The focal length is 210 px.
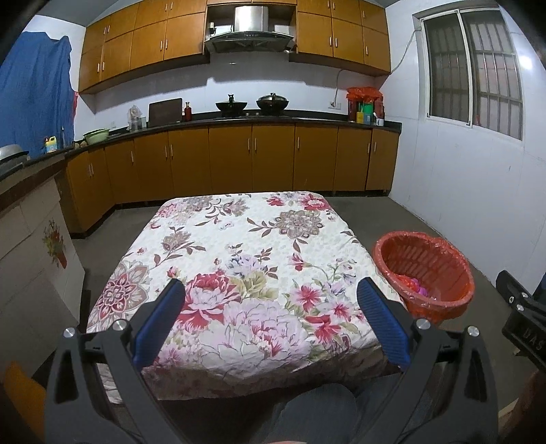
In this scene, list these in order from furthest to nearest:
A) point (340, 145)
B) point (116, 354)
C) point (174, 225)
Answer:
point (340, 145) > point (174, 225) > point (116, 354)

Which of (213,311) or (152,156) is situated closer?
(213,311)

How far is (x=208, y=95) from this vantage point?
6.337 ft

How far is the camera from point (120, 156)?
158.2cm

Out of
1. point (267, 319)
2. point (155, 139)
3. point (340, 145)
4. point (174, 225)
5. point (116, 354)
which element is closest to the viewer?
point (116, 354)

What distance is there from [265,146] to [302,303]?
166.9 centimetres

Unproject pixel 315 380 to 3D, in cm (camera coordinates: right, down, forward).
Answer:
(7.2, 26.1, 27.0)

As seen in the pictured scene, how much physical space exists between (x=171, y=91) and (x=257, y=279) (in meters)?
2.430

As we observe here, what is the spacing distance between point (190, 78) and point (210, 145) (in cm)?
100.5

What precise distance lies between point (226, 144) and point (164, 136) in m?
0.587

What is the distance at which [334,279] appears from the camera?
1.178 feet

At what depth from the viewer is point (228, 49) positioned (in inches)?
64.12

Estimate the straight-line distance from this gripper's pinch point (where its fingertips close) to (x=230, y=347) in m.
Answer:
0.181

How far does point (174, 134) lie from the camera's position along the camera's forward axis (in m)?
1.599

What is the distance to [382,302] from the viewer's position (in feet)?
0.286

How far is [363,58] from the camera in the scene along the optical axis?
1.564 m

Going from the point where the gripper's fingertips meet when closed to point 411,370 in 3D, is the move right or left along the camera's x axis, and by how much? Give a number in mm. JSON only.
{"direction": "right", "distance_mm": 45}

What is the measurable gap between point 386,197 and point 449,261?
1.988m

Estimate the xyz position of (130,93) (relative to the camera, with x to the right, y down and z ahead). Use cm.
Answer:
(-170.0, -155.4, 171.9)

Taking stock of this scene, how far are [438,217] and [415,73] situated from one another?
1441mm

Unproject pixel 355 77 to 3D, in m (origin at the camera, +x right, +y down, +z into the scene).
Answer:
(1.036, -1.797, 1.977)

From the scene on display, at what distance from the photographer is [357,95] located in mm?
1928

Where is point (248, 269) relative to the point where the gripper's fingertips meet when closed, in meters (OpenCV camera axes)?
(-0.043, 0.052, 0.256)

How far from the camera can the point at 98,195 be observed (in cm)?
148.1

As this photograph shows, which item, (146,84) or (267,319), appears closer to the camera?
(267,319)

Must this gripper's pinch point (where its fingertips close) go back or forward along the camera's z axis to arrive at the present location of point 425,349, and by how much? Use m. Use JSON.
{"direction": "back", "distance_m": 0.081}

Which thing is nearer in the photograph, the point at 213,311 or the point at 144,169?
the point at 213,311
